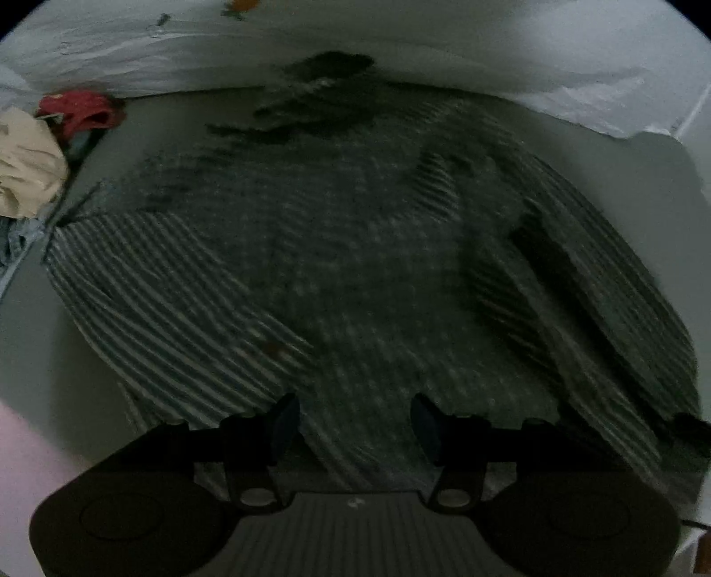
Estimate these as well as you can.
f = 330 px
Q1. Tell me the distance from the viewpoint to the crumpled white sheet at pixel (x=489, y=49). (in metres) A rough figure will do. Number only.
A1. 0.35

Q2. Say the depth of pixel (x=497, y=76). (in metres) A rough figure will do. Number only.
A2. 0.39

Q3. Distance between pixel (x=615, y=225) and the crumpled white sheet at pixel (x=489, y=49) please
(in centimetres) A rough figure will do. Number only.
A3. 31

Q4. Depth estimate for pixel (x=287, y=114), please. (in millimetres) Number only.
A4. 349

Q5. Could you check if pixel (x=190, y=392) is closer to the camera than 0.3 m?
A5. yes

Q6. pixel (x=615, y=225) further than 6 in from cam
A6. yes

